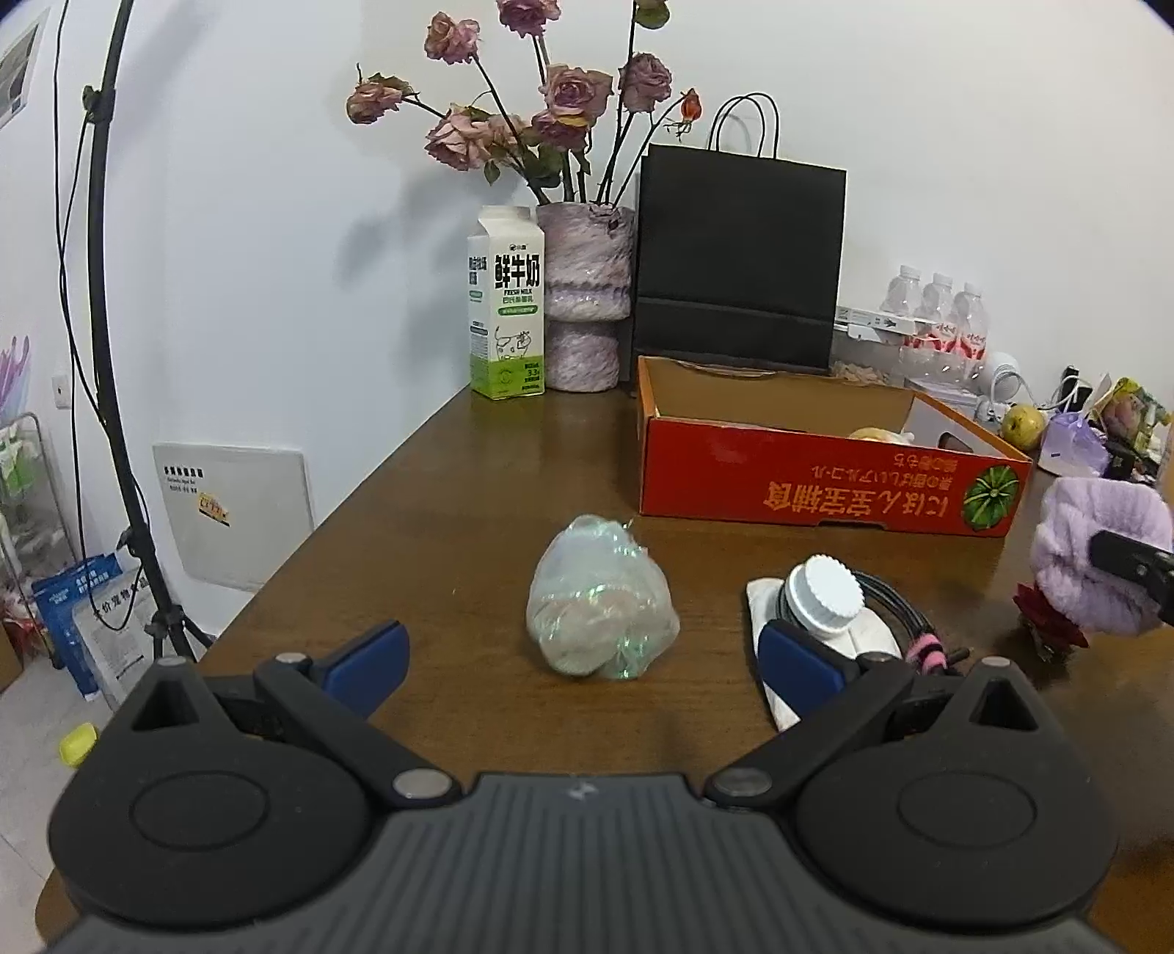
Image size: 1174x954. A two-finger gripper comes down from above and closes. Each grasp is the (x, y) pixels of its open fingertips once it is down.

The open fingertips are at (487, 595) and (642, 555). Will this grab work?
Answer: No

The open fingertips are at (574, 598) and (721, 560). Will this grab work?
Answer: No

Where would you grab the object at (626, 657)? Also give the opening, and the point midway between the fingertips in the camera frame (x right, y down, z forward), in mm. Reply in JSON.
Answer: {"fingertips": [[508, 598], [698, 609]], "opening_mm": 84, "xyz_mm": [8, 51, 235]}

